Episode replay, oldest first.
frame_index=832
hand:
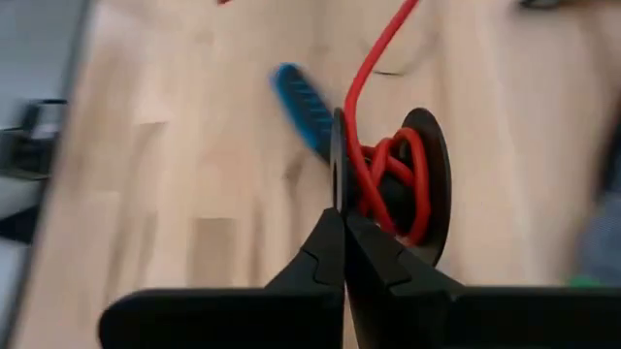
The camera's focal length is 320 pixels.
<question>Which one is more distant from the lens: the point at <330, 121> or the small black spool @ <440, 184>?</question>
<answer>point at <330, 121></answer>
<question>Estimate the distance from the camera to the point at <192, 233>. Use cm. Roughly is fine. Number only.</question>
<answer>29</answer>
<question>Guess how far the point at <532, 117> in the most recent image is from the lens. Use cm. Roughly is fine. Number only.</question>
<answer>24</answer>
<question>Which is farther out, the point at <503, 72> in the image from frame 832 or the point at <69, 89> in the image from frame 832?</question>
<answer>point at <69, 89> in the image from frame 832</answer>
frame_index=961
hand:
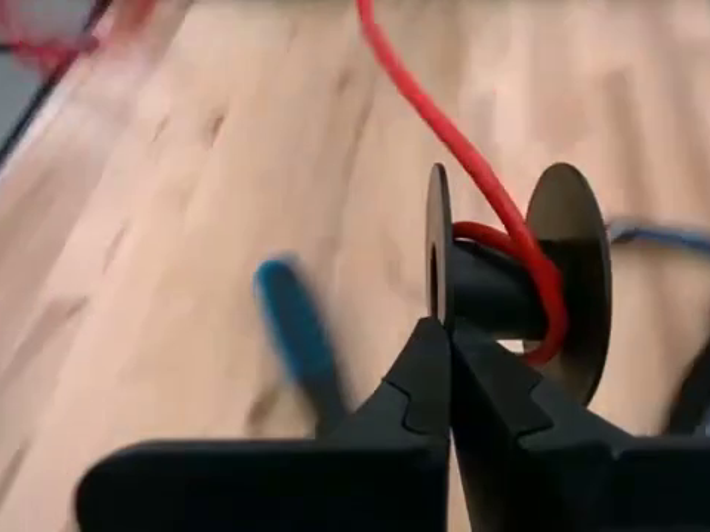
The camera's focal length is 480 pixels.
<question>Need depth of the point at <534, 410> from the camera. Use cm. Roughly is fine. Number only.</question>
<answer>6</answer>
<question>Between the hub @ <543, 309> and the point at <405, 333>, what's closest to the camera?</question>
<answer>hub @ <543, 309></answer>
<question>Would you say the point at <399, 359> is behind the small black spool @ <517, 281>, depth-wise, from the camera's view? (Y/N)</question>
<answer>N</answer>
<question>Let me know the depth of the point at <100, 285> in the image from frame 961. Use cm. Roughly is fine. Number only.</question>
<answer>36</answer>
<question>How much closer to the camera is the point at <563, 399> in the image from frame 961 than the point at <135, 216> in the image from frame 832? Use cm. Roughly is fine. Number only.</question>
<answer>24</answer>
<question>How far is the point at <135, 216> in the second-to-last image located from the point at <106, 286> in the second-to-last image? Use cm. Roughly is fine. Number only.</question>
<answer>7</answer>
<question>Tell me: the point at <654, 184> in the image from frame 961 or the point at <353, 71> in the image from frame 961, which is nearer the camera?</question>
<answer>point at <654, 184> in the image from frame 961</answer>
